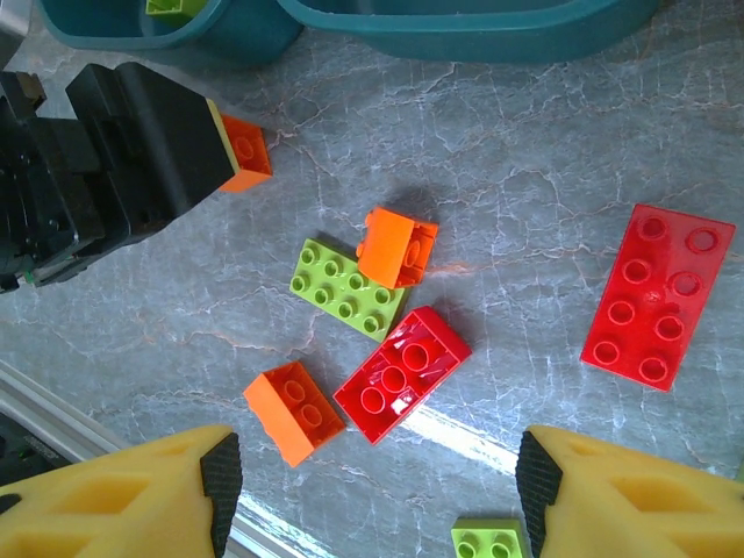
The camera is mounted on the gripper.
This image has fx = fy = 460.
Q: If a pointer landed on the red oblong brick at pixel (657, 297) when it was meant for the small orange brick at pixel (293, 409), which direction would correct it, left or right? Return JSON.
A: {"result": "left"}
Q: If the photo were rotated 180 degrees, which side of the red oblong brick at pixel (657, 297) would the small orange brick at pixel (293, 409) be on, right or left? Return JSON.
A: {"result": "right"}
